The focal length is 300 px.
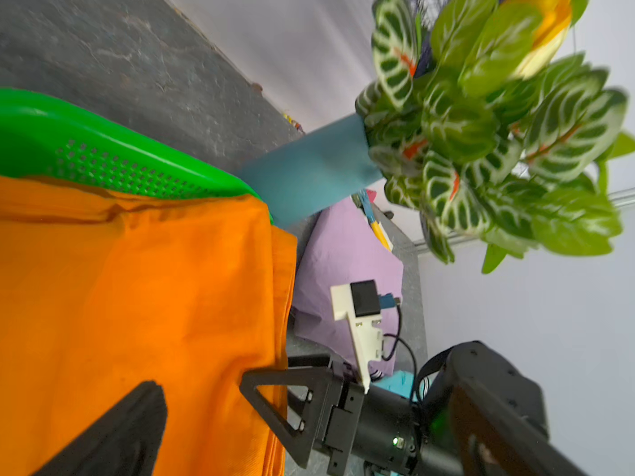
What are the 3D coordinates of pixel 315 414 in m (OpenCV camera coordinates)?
(-0.002, 0.122, 0.229)

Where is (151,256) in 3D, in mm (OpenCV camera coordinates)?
(-140, 14, 246)

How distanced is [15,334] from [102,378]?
64 millimetres

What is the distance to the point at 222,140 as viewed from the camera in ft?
1.42

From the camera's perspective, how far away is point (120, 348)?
224mm

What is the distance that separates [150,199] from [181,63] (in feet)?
0.79

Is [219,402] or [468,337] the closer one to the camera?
[219,402]

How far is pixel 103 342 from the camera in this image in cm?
21.4

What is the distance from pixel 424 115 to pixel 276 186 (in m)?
0.20

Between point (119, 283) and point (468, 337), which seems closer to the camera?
point (119, 283)

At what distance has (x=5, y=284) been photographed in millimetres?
166

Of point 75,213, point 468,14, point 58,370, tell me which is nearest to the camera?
point 468,14

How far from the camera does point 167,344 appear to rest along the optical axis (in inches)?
9.84

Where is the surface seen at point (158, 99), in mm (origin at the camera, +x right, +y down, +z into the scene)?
(-200, -163, 360)

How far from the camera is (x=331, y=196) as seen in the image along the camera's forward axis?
1.123 feet

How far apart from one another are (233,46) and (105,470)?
0.55 meters

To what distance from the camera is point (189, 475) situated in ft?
0.79

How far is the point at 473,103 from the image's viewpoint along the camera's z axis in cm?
16.8

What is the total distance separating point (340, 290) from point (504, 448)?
206 millimetres

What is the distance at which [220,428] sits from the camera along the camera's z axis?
0.807 feet

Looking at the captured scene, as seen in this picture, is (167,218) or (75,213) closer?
(75,213)

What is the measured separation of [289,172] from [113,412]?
287 mm

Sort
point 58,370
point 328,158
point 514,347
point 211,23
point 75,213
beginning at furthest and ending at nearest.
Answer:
1. point 514,347
2. point 211,23
3. point 328,158
4. point 75,213
5. point 58,370
